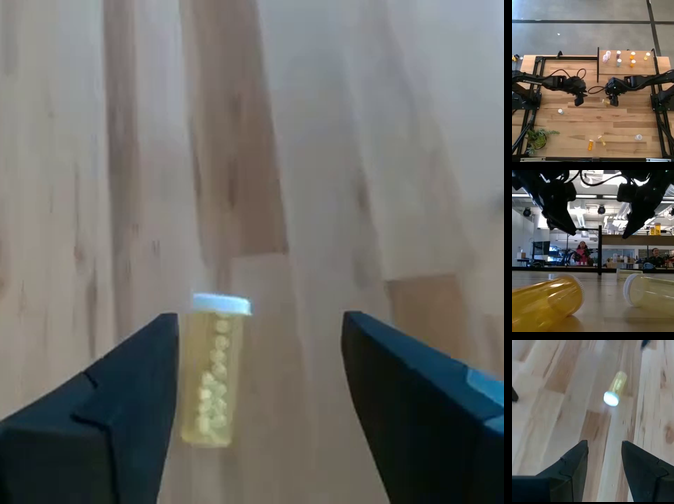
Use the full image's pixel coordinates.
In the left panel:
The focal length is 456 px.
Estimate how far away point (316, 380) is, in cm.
21.1
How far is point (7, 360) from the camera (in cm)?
21.7
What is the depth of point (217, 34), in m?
0.252
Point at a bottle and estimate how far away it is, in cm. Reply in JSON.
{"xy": [216, 375], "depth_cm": 21.0}
